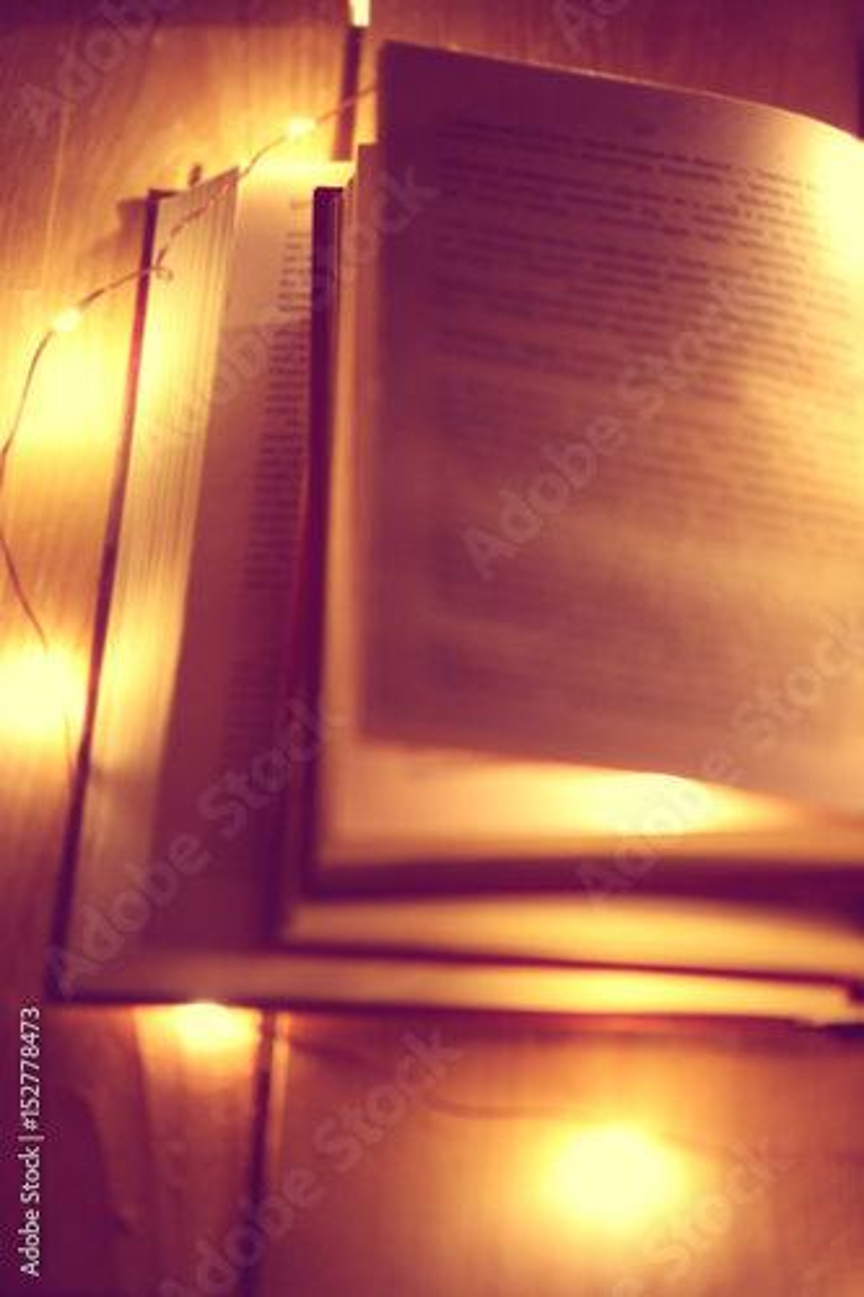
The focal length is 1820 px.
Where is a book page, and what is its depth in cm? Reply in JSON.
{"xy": [206, 561], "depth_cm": 45.5}
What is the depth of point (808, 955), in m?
0.42
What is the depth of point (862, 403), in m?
0.45
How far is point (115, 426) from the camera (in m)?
0.49
